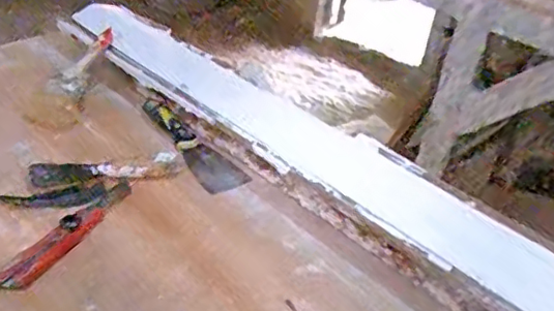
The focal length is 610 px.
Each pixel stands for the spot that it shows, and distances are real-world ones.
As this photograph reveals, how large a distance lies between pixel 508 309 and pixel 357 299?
0.400 feet

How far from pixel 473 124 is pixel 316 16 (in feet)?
4.78

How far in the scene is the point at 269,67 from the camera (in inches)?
107.12

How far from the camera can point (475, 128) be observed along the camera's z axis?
1522mm

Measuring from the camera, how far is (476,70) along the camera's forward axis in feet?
4.85

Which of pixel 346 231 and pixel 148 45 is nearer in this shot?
pixel 346 231

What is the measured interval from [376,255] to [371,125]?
1.86 meters

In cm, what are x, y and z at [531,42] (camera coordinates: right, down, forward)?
(50.2, -23.1, 136.6)

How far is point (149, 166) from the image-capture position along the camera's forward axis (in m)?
0.69

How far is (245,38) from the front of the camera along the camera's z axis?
111.83 inches

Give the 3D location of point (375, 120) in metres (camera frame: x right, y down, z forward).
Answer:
(0.361, -0.137, 2.469)

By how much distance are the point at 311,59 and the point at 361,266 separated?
2.25 m

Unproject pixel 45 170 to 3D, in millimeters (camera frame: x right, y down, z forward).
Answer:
(-261, 18, 653)

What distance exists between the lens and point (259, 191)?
0.69 meters

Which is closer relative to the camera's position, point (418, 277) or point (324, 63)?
point (418, 277)

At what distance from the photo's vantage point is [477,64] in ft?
4.84

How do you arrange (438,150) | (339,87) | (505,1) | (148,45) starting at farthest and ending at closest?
(339,87), (438,150), (505,1), (148,45)

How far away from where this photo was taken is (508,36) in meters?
1.39

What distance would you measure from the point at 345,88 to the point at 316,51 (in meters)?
0.34

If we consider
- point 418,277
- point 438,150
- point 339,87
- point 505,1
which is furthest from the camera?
point 339,87

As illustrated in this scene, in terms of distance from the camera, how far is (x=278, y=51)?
2805mm

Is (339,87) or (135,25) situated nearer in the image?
(135,25)

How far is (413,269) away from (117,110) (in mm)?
410
